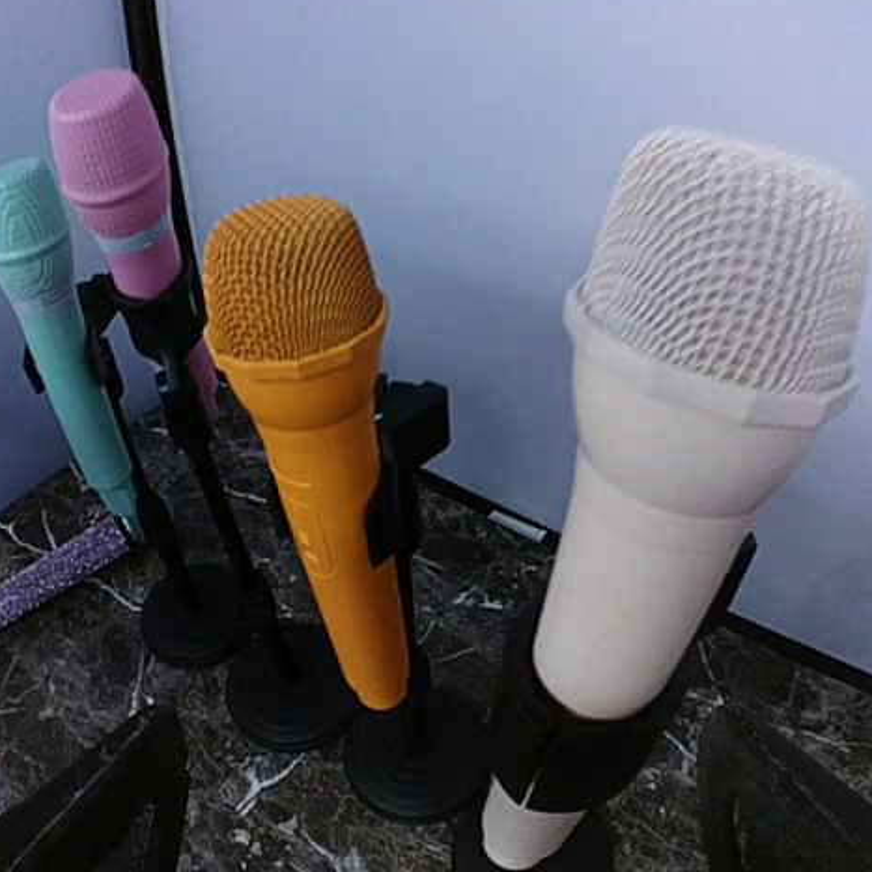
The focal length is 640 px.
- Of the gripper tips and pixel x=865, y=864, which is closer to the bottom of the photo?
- pixel x=865, y=864
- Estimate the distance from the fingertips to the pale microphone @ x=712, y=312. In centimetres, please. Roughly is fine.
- roughly 8 cm
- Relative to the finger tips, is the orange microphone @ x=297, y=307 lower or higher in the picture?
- higher
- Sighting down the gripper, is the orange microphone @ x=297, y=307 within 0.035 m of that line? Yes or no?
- no
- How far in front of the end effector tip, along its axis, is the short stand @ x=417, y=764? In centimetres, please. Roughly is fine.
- roughly 20 cm
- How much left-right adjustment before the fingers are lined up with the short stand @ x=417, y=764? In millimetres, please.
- 17 mm left
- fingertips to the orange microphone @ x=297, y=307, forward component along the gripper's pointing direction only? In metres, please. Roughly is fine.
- roughly 0.08 m
